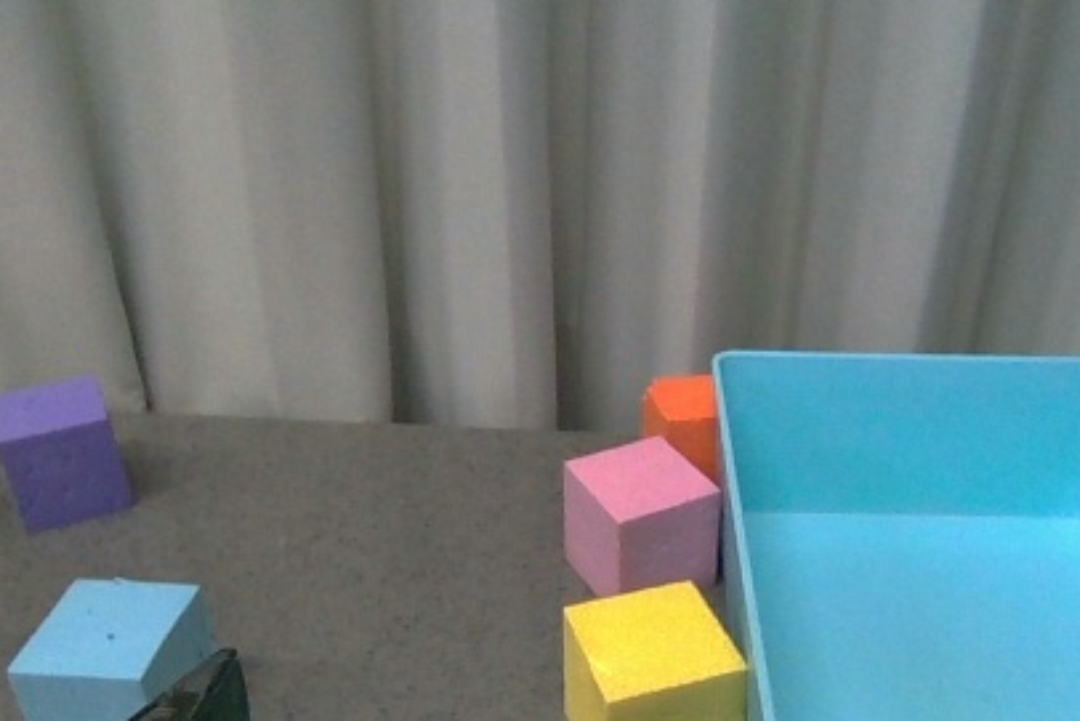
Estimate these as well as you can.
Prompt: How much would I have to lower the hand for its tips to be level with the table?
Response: I'd estimate 11.1 inches.

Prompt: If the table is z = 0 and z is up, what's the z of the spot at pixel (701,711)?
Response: It's 1.8 inches up.

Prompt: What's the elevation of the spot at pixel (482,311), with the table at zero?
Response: Its height is 3.1 inches.

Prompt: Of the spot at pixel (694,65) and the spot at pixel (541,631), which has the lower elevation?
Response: It's the spot at pixel (541,631).

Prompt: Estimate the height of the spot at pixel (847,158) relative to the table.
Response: It's 6.7 inches up.

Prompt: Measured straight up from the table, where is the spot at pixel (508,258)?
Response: It's 4.6 inches up.

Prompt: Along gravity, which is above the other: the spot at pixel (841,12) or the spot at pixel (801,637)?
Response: It's the spot at pixel (841,12).

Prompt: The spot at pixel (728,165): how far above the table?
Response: Its height is 6.7 inches.

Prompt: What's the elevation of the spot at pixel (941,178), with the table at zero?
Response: It's 6.7 inches up.

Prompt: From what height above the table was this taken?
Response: It's 13.9 inches up.

